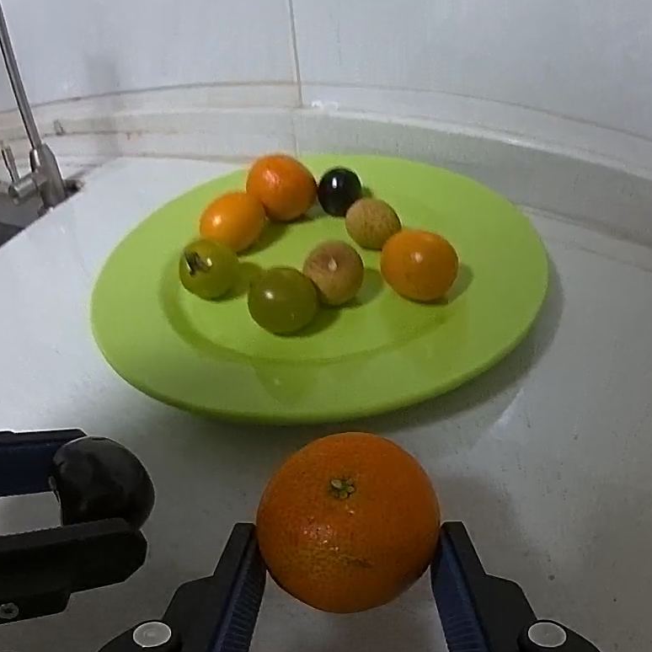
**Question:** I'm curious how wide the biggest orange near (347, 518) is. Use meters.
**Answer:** Just about 0.039 m.

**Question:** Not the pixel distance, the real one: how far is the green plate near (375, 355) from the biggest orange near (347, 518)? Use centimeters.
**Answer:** Roughly 10.8 cm in a straight line.

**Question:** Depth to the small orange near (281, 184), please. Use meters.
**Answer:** The camera is 0.262 m from the small orange near (281, 184).

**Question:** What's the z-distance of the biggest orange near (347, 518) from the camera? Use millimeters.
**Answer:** Looks like 97 mm.

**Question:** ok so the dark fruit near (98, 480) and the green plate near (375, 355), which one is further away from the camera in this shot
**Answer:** The green plate is deeper.

